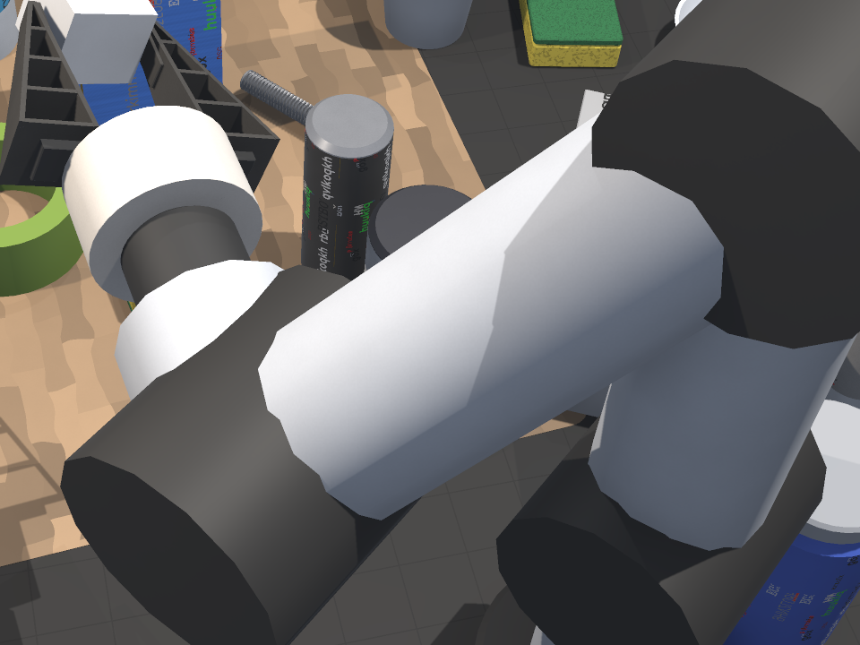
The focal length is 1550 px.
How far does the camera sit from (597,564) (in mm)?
651

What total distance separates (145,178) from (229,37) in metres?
0.542

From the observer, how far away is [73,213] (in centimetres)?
65.7

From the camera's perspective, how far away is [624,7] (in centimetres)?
121.0

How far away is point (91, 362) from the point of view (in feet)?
3.148

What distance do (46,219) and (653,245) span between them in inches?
22.40

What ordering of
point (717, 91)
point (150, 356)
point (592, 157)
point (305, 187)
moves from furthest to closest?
point (305, 187) → point (150, 356) → point (592, 157) → point (717, 91)

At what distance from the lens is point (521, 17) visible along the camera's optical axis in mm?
1188

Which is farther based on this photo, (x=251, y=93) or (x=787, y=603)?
(x=251, y=93)

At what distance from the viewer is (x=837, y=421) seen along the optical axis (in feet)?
2.613

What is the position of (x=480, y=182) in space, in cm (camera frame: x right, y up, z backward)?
(3.5, 9.8, -108.1)

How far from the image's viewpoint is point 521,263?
0.505 meters

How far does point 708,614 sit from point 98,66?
37.8 centimetres

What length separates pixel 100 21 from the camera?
715 millimetres

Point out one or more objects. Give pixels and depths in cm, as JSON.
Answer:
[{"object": "can", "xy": [343, 180], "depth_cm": 92.2}]

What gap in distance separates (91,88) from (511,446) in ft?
1.167

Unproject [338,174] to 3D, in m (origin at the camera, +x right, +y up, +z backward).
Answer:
(-0.055, 0.088, -0.918)

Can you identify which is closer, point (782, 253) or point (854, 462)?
point (782, 253)
